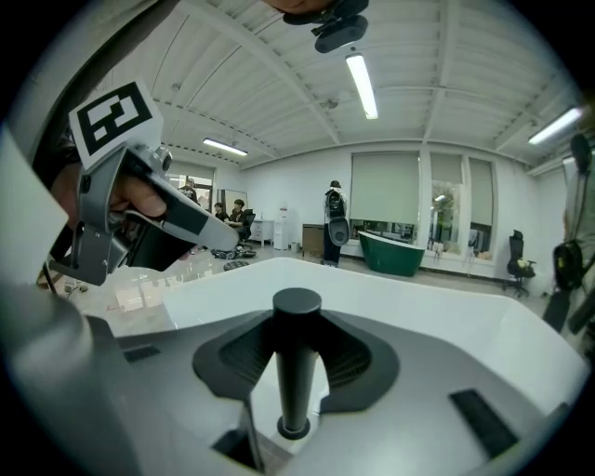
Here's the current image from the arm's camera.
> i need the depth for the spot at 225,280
0.59 m.
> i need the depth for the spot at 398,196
2.67 m.
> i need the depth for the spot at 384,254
2.23 m.
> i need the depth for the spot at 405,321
0.52 m.
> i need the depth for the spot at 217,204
3.48 m.
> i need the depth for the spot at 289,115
2.21 m.
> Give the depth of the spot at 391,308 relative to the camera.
0.56 m.
